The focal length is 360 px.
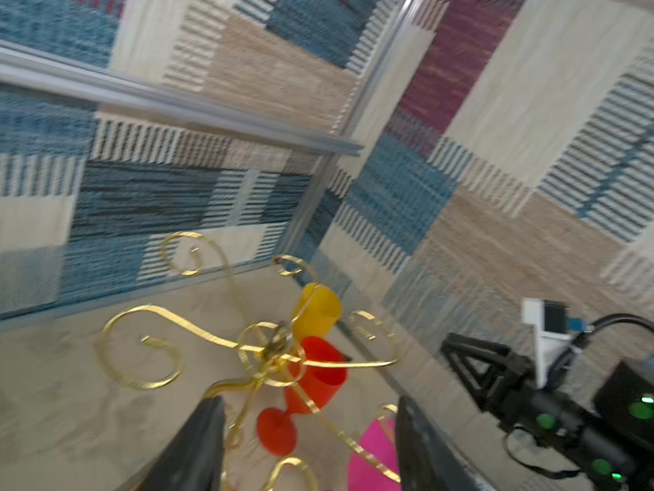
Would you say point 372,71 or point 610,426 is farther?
point 372,71

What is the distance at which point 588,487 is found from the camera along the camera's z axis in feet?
2.361

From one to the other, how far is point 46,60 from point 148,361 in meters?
0.435

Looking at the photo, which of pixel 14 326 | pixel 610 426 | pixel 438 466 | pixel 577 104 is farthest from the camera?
pixel 577 104

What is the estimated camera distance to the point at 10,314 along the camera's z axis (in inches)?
21.28

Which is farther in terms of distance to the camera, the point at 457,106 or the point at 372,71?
the point at 372,71

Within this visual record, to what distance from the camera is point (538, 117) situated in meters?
0.670

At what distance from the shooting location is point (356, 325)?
37.40 inches

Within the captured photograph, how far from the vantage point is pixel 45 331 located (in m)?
0.534

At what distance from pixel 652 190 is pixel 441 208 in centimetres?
33.5

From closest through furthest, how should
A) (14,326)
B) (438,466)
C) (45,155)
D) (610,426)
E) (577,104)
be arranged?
1. (438,466)
2. (610,426)
3. (45,155)
4. (14,326)
5. (577,104)

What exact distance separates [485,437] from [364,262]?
426mm

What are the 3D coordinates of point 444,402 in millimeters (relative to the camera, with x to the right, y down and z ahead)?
(257, 321, 849)

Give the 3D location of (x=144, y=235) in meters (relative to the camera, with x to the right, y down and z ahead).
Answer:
(-0.343, -0.019, 0.650)

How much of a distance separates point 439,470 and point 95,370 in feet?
1.975

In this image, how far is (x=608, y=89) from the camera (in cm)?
61.1

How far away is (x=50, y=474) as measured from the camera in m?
0.422

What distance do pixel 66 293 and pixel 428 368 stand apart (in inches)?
29.33

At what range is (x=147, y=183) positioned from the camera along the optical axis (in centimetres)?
58.7

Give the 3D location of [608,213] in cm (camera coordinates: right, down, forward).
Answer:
(47.8, -5.4, 63.9)

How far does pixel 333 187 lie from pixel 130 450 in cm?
66.7

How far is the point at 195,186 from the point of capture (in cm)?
66.8

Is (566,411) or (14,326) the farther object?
(14,326)
